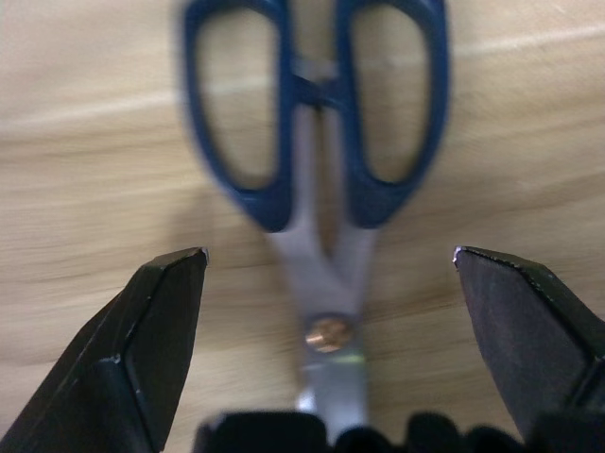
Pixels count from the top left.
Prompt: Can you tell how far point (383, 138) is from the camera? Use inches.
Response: 4.6 inches

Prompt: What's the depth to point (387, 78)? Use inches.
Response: 4.6 inches

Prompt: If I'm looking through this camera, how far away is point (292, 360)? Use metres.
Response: 0.111 metres

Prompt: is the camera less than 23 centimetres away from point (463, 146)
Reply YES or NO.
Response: YES

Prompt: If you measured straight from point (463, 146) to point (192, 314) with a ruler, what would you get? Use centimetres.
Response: 9.4 centimetres

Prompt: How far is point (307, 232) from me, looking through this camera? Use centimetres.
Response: 11.2 centimetres

